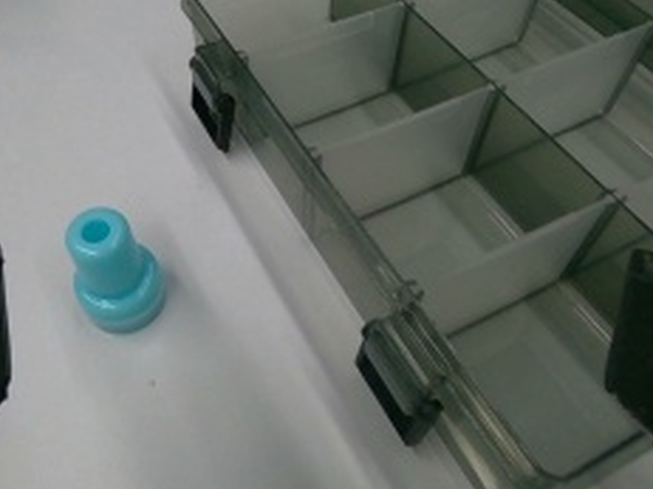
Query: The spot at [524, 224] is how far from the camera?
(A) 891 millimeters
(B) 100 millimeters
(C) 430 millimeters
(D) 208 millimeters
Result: (D) 208 millimeters
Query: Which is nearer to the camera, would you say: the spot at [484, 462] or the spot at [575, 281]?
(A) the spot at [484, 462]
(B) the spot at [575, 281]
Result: (A) the spot at [484, 462]
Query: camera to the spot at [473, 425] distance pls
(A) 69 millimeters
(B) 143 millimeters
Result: (B) 143 millimeters
